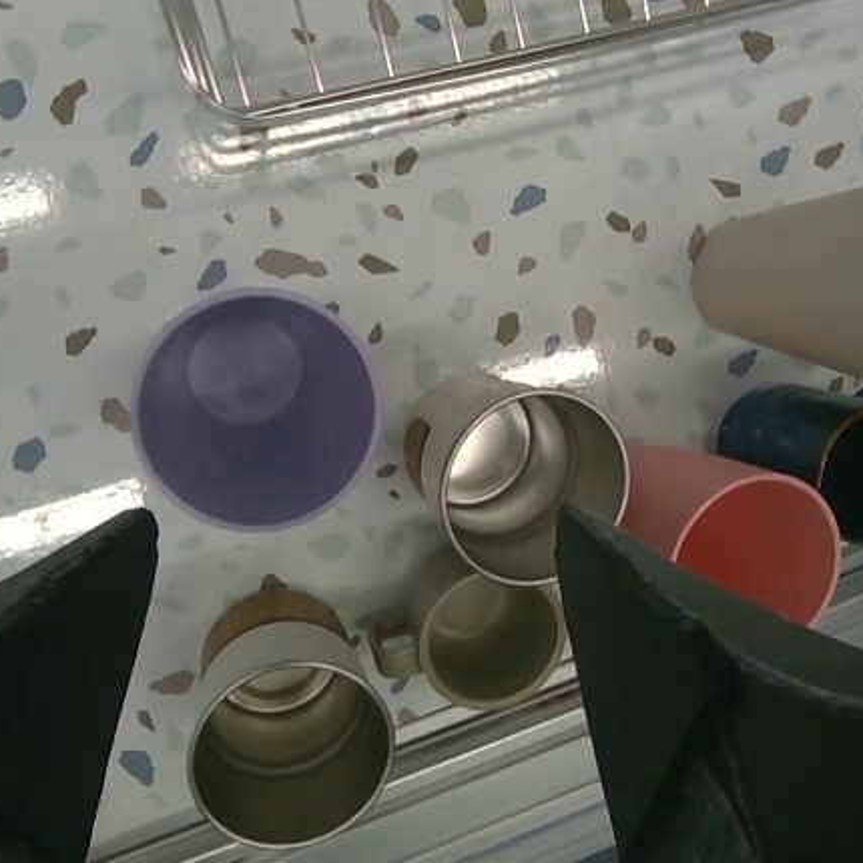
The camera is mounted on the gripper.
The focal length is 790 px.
Input: As the camera sees it, are both 'the gripper isn't right of the lavender cup at pixel 255,406' and 'the lavender cup at pixel 255,406 isn't left of the gripper' true? Format: JSON
Output: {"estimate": "no"}
Input: If you swept your eyes up from the bottom edge of the picture, which of the beige metal cup at pixel 292,741 or the pink cup at pixel 745,526 would you come to first? Format: JSON
Output: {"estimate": "the beige metal cup"}
Input: Which side, right or left, should the arm veer to avoid clipping the pink cup at pixel 745,526? Format: JSON
Output: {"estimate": "left"}
